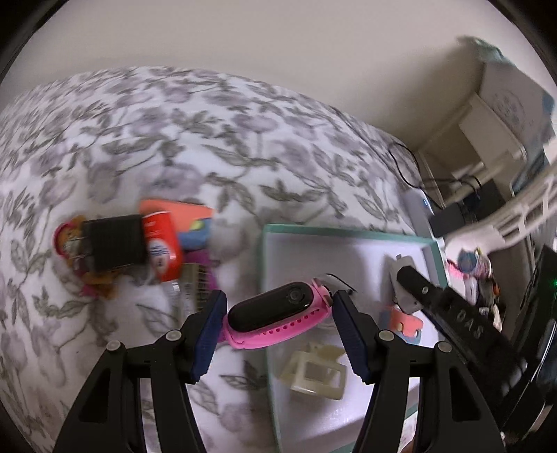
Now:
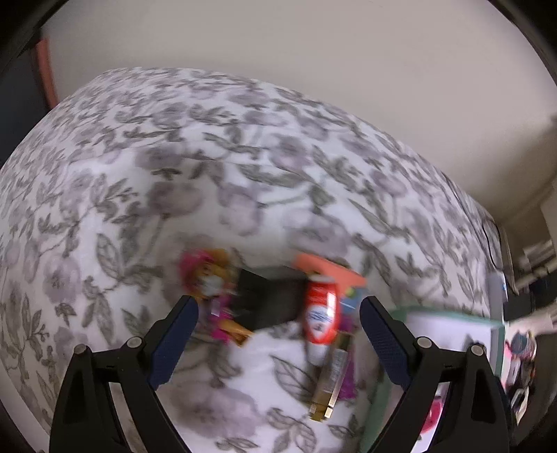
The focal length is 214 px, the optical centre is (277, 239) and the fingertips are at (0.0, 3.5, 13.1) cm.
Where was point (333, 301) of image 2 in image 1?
[167, 232]
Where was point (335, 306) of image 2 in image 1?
[170, 237]
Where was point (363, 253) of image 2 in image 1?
[219, 189]
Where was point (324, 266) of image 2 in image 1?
[166, 205]
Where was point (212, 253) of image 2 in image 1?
[72, 221]
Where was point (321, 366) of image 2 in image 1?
[178, 305]
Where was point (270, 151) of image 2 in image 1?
[131, 125]
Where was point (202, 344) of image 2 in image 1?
[84, 306]
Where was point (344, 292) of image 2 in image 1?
[188, 226]
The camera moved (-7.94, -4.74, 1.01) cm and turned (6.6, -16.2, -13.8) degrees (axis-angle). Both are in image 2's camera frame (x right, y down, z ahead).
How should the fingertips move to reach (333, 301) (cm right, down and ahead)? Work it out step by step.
Same point in image 1: (167, 232)
Lens distortion: too large to triangulate
Depth ≈ 14.8 cm
Right of the camera ≈ 4.1 cm
Down from the camera ≈ 4.5 cm
Offset = (right, down, depth) - fingertips = (4.1, 4.5, 14.8) - (0.0, 3.5, 13.1) = (4.1, 1.0, 1.7) cm
Would the fingertips close on that exact spot? maybe
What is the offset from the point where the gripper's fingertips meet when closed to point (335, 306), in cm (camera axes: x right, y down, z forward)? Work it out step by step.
Same point in image 1: (170, 237)
Lens distortion: too large to triangulate
Depth ≈ 14.9 cm
Right of the camera ≈ 4.2 cm
Down from the camera ≈ 4.9 cm
Offset = (right, down, depth) - fingertips = (4.2, 4.9, 14.9) - (0.0, 3.5, 13.1) = (4.2, 1.4, 1.8) cm
Would the fingertips close on that exact spot? no
